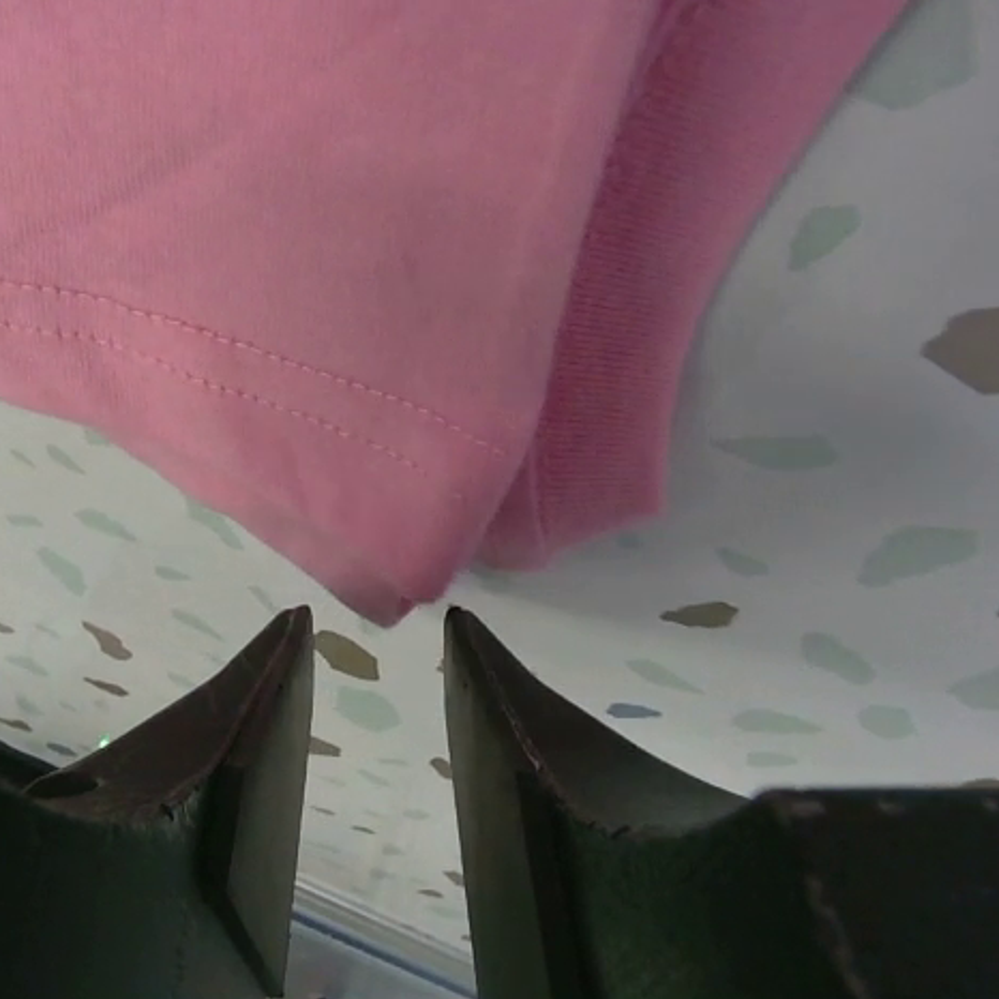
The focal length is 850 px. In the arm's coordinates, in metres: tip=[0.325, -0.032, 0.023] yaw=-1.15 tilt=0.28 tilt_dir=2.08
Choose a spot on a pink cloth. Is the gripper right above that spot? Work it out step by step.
Pink cloth: pixel (254, 239)
Going straight down, the gripper lands at: (380, 611)
Offset right in the image: about -0.018 m
Offset up in the image: about 0.069 m
Image right, in the arm's axes = (cos(yaw), sin(yaw)) = (cos(-1.15), sin(-1.15)) = (0.408, -0.913)
Image up, in the arm's axes = (-sin(yaw), cos(yaw)) = (0.913, 0.408)
Move = offset right * image right + offset up * image up = -0.018 * (0.408, -0.913) + 0.069 * (0.913, 0.408) = (0.056, 0.045) m
Goal = tip + move = (0.325, -0.032) + (0.056, 0.045) = (0.381, 0.013) m
Distance to move = sqrt(0.056^2 + 0.045^2) = 0.072 m
Lined up (within 0.02 m)? 0.072 >= 0.02, so no
